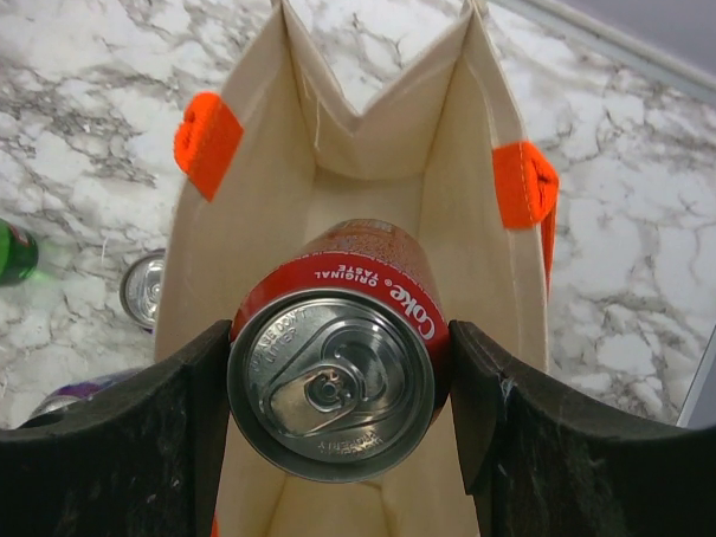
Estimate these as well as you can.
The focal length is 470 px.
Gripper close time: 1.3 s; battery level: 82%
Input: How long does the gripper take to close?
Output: The gripper close time is given as 1.3 s.
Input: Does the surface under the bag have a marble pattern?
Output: Yes, it does.
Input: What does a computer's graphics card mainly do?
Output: It mainly renders the images and video that are shown on a screen.
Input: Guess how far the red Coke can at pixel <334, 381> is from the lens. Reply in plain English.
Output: That's 4.6in.
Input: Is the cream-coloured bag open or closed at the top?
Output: It's open.
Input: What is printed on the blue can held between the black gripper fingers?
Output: The held can is red rather than blue, and it says Coke Original Taste.
